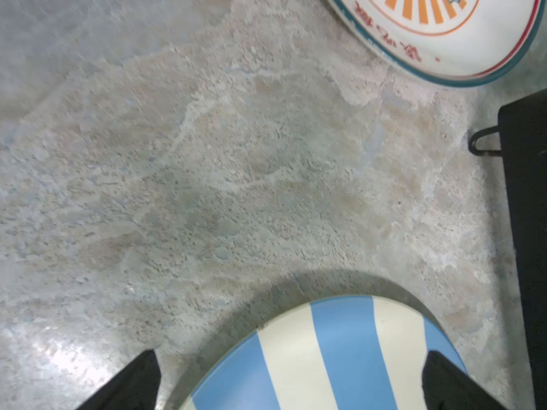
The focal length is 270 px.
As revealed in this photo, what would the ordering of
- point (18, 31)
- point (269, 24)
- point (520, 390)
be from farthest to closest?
1. point (520, 390)
2. point (269, 24)
3. point (18, 31)

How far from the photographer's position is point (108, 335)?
12.5 cm

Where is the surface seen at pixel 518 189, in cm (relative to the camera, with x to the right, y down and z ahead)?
(14.8, -0.9, 15.7)

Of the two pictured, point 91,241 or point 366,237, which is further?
point 366,237

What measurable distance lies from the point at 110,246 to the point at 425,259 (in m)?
0.177

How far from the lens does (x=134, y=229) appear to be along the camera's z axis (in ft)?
0.423

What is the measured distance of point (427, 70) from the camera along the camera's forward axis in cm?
15.3

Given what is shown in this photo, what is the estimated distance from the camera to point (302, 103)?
0.153m

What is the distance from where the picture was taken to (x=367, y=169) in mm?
164

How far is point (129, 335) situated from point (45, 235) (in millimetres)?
53

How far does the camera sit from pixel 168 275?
13.2cm

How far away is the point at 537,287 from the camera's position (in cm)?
15.1

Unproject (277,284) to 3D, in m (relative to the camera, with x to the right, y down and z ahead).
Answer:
(0.003, 0.040, 0.146)

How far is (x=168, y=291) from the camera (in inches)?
5.20

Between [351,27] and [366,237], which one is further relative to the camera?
[366,237]

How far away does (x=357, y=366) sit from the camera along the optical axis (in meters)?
0.152

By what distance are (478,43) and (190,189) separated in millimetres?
206

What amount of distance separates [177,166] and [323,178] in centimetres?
7.7

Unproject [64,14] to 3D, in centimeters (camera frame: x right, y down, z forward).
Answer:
(-8.9, -7.7, 12.5)

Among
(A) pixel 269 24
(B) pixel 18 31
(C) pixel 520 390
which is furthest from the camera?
(C) pixel 520 390

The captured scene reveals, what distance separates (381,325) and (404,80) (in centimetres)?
14.4

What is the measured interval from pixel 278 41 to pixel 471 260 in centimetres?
18.4
